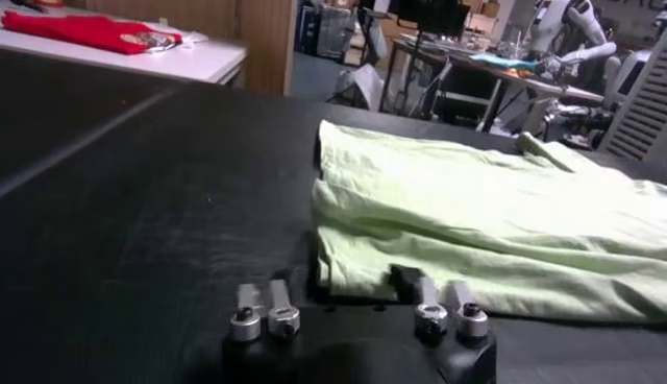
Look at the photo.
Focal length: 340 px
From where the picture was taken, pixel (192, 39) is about 92.9 cm away.
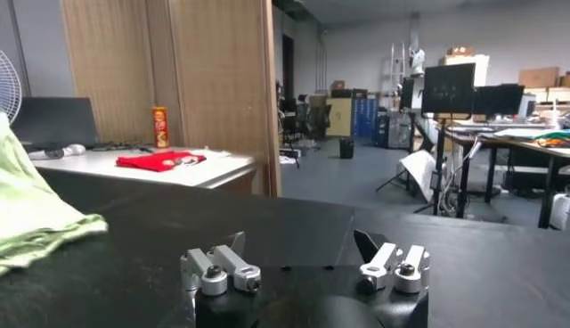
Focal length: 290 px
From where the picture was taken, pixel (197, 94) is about 160.0 cm away.
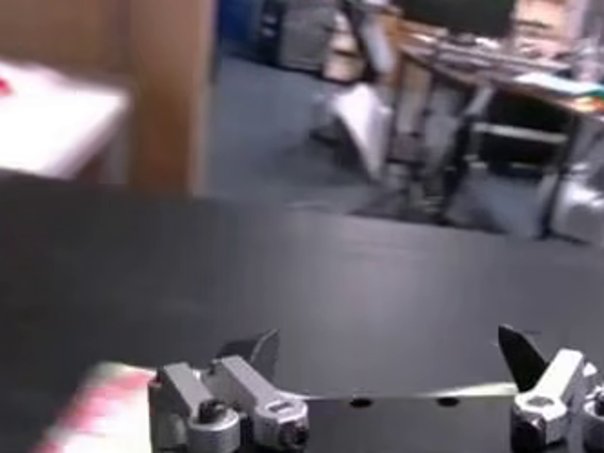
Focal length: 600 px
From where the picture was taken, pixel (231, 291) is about 48.7 cm away.
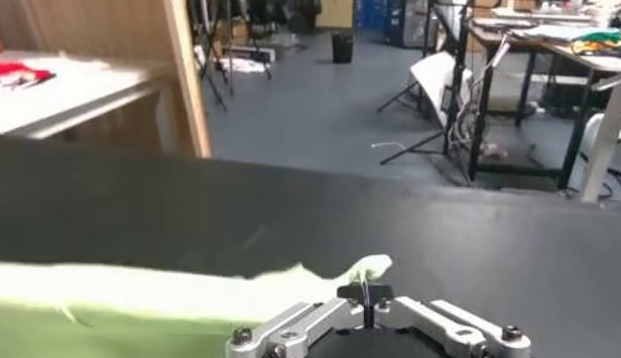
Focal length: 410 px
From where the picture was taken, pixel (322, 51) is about 561.5 cm away.
